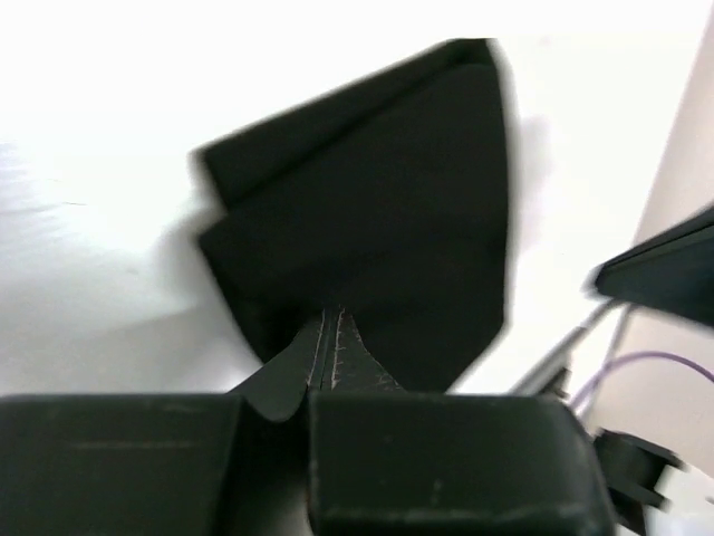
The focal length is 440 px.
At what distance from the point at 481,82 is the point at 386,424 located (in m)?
0.210

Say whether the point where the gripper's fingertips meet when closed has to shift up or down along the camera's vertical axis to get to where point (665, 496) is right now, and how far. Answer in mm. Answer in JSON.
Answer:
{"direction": "down", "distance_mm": 188}

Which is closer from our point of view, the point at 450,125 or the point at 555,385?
the point at 450,125

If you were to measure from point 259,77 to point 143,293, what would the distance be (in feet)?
0.260

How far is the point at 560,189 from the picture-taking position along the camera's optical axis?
1.139ft

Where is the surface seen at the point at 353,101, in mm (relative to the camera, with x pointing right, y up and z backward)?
(2, 65, -167)

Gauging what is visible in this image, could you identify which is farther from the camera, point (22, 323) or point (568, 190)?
point (568, 190)

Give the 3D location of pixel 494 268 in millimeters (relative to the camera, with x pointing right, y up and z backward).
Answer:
(91, 2, -271)

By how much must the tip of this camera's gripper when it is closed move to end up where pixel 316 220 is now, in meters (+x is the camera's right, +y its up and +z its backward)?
(-0.007, 0.036, -0.018)

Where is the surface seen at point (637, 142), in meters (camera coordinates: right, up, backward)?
(0.293, 0.131, -0.439)

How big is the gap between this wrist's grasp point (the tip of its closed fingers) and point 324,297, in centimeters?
3.2

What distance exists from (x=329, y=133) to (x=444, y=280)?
10.9cm

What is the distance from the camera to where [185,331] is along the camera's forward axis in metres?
0.157

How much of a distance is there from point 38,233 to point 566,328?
0.531m

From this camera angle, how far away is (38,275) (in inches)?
4.66

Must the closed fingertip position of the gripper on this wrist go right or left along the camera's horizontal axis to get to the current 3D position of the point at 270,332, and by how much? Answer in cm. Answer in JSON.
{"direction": "left", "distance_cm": 2.5}

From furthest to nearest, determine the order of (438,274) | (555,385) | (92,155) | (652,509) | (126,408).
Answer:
(555,385), (652,509), (438,274), (92,155), (126,408)

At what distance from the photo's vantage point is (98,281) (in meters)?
0.130

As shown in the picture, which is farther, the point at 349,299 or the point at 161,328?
the point at 349,299

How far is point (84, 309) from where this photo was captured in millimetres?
130

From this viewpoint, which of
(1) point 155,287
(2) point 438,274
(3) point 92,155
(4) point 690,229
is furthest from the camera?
(2) point 438,274

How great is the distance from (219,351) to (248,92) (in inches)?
3.76

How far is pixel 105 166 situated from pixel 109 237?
0.067ft

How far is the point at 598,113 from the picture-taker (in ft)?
1.132

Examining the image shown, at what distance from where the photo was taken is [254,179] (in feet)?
0.492

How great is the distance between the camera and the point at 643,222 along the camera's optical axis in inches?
24.66

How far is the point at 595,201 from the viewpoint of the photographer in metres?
0.417
